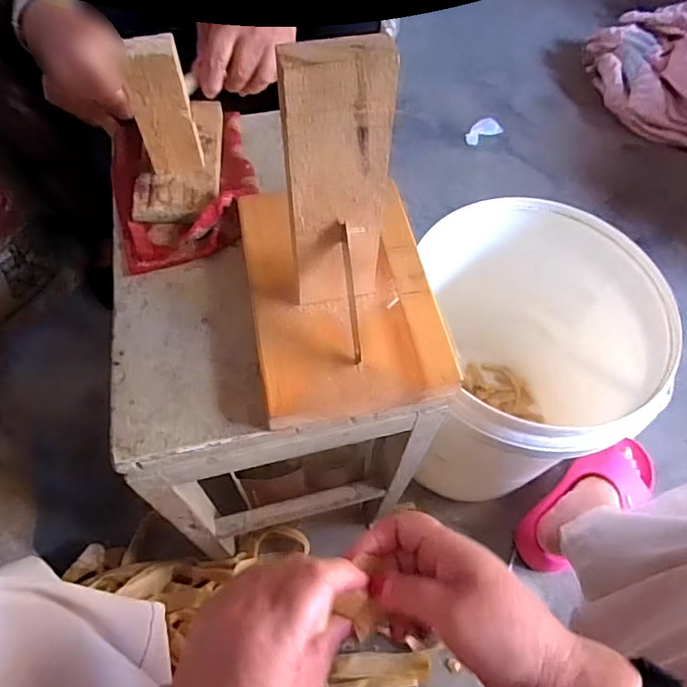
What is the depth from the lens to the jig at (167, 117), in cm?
46.4
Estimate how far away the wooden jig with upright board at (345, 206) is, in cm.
34.9
